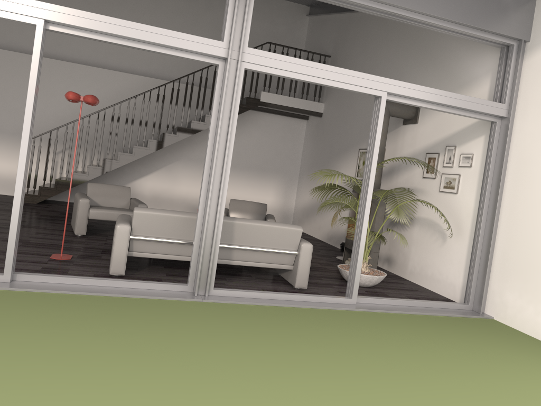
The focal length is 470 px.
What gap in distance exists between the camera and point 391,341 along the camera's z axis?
3.85m

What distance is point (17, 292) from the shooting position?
12.3ft

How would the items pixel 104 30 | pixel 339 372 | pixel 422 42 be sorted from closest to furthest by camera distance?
1. pixel 339 372
2. pixel 104 30
3. pixel 422 42

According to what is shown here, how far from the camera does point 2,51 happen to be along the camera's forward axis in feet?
31.9

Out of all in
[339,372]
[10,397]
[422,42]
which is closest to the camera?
[10,397]

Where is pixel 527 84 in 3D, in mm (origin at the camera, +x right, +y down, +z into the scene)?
(2803, -1090, 5106)

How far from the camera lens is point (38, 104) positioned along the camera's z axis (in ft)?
32.7

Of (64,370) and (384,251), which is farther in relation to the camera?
(384,251)

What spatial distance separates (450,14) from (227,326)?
150 inches

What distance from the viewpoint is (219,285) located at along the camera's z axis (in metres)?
4.88

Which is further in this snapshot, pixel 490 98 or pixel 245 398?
pixel 490 98

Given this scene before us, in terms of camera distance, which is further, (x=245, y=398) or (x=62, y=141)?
(x=62, y=141)

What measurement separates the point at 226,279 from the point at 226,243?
47cm

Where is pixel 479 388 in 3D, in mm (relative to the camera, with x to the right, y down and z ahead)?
(1399, 1364, 3134)

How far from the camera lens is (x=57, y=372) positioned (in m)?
2.53

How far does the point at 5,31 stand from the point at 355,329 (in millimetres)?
10508

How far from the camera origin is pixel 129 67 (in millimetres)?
11381

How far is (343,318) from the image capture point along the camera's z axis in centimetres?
432

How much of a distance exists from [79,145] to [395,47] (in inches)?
247

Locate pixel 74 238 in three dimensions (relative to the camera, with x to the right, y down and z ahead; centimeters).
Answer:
(-263, 72, 626)

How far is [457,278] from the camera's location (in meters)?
5.75

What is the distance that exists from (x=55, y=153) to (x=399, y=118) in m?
6.55

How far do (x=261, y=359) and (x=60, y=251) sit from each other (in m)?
3.30
